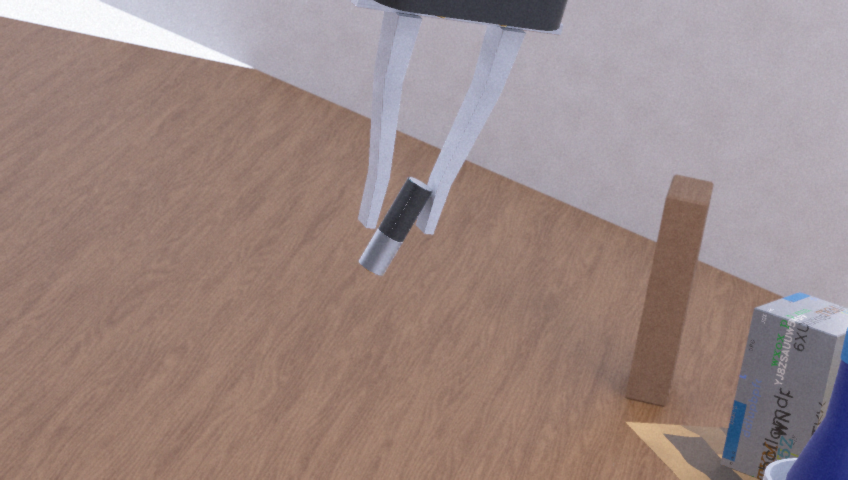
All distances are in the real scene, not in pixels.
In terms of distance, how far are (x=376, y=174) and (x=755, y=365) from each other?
0.681 m

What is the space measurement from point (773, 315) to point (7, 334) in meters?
2.636

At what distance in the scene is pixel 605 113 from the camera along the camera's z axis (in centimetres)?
575.3

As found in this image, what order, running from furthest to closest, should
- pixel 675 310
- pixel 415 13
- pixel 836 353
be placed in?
pixel 675 310 > pixel 836 353 > pixel 415 13

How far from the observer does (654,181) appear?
5673mm

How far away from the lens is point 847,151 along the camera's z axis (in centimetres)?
532.7

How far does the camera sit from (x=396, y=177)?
5810mm

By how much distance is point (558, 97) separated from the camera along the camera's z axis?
230.01 inches

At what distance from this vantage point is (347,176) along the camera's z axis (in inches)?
226.42

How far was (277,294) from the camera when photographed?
4.927 metres

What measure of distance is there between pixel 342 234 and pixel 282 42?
1183mm

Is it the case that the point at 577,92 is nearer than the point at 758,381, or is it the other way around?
the point at 758,381

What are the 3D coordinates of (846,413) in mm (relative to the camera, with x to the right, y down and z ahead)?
(237, 97, 1609)

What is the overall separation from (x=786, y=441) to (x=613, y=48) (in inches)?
147.37

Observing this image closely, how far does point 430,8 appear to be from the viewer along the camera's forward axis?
4.465 feet

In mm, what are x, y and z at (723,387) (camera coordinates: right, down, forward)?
(507, 250, 4861)

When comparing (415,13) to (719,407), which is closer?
(415,13)
